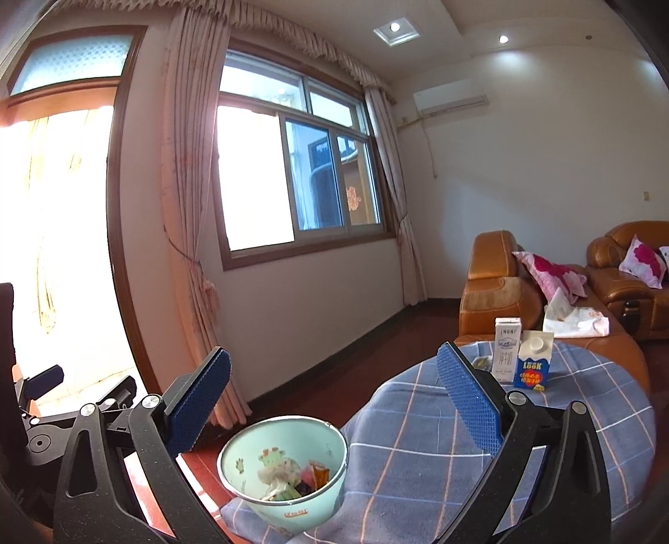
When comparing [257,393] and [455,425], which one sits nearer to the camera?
[455,425]

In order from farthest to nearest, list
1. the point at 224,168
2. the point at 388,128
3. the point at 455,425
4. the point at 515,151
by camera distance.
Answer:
the point at 388,128
the point at 515,151
the point at 224,168
the point at 455,425

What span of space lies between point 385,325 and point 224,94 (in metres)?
2.322

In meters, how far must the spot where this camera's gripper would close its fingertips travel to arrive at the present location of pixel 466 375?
0.068

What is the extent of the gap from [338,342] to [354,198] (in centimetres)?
129.1

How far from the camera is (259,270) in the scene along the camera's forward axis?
1.418 meters

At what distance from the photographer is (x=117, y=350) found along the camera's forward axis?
0.890 m

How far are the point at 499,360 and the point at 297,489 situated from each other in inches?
18.87

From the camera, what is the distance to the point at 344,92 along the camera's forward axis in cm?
218.3

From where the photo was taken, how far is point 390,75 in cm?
237.5

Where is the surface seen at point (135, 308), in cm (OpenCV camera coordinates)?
(-85.6, 14.9, 88.6)

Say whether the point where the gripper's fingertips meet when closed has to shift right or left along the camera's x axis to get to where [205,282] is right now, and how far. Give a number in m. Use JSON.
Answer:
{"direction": "left", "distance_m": 0.557}

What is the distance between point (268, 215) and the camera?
1561mm

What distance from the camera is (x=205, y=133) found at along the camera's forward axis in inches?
40.20

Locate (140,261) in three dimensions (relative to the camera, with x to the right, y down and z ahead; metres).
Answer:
(-0.836, -0.058, 0.908)

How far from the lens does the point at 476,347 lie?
0.568 m

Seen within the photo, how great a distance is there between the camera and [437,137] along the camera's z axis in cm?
238.3

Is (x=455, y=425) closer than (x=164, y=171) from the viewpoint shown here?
Yes

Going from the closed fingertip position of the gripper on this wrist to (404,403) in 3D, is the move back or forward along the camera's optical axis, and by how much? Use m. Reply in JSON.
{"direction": "forward", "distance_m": 0.305}

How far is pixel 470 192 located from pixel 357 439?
2.645 m

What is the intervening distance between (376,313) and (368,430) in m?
1.969

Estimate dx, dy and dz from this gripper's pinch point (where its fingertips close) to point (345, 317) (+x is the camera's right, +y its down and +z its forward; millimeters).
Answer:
(115, 294, 1847)

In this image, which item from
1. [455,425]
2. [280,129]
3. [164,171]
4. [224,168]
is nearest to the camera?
[455,425]

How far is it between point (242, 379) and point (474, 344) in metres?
1.186

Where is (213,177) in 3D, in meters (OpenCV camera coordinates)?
(-0.608, -0.505, 1.178)

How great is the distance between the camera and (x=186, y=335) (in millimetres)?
1041

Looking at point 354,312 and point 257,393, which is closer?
point 257,393
